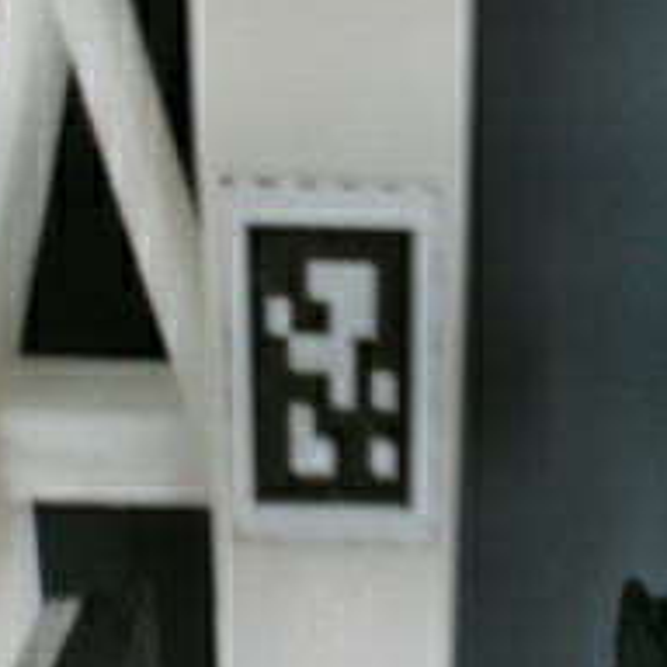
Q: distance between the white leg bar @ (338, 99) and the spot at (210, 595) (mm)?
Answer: The direct distance between the white leg bar @ (338, 99) and the spot at (210, 595) works out to 65 mm.
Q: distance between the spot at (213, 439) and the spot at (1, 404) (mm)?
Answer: The direct distance between the spot at (213, 439) and the spot at (1, 404) works out to 32 mm.
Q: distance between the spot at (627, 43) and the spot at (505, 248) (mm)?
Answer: The direct distance between the spot at (627, 43) and the spot at (505, 248) works out to 26 mm.
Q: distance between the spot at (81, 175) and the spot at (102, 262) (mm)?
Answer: The direct distance between the spot at (81, 175) and the spot at (102, 262) works out to 9 mm.
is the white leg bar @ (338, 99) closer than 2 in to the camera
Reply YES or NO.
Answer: NO
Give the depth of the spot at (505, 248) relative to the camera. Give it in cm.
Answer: From the viewpoint of this photo, the spot at (505, 248) is 9.3 cm away.
